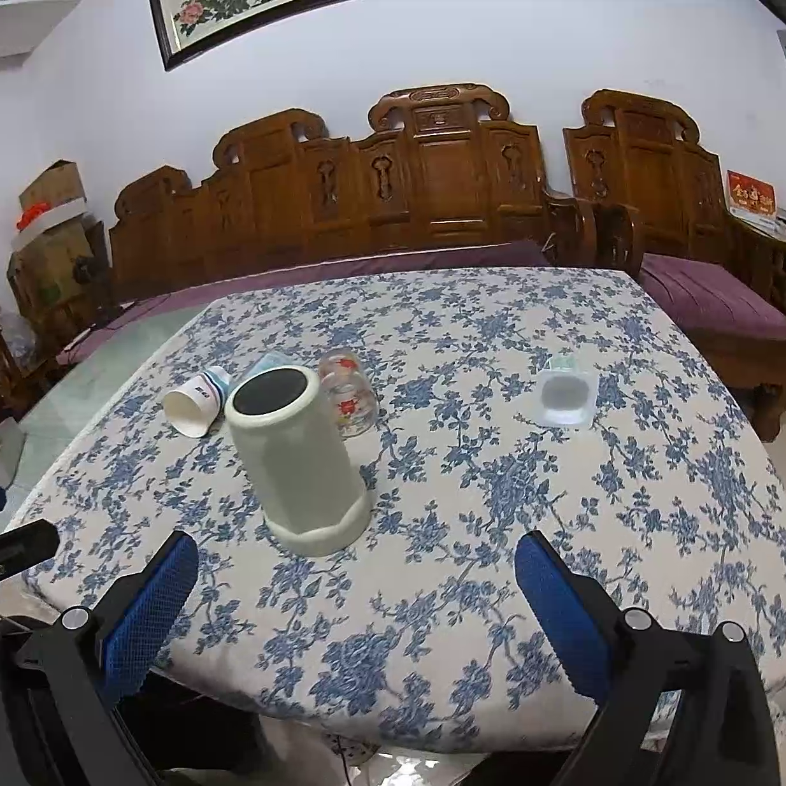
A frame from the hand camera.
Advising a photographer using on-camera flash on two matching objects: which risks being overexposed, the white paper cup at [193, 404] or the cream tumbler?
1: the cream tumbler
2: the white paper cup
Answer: 1
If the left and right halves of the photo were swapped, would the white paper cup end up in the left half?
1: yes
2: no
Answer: 2
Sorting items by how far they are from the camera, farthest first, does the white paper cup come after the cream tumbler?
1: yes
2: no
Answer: 2
